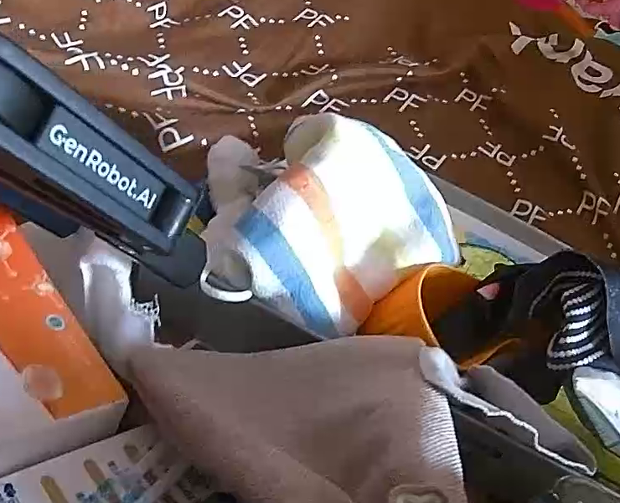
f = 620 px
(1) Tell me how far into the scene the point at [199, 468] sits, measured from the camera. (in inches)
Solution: It's roughly 6.8 inches from the lens.
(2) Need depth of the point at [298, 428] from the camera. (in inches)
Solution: The camera is 6.9 inches from the point at [298, 428].
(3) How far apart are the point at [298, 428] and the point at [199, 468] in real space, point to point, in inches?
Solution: That's roughly 1.3 inches.
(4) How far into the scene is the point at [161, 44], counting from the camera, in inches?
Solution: 19.6 inches.
